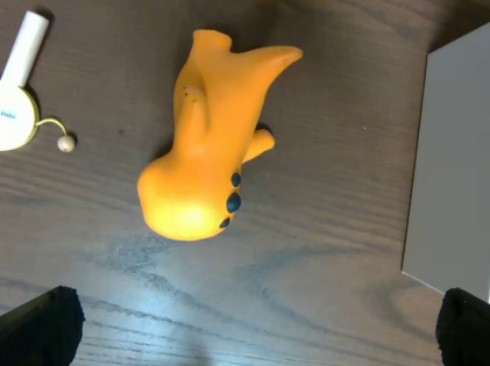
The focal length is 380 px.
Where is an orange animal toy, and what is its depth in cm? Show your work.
Pixel: (190, 180)
Edges: (177, 238), (248, 51)
Apparent size = √((248 - 177)² + (238 - 51)²) = 200 px
Actual size ≈ 12.9 cm
Depth = focal length · actual size / apparent size = 380 · 12.9 / 200 = 24.5 cm
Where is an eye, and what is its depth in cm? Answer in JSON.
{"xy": [234, 199], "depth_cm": 24.2}
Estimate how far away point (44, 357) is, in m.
0.08
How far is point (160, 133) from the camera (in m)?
0.29
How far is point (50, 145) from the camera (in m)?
0.28
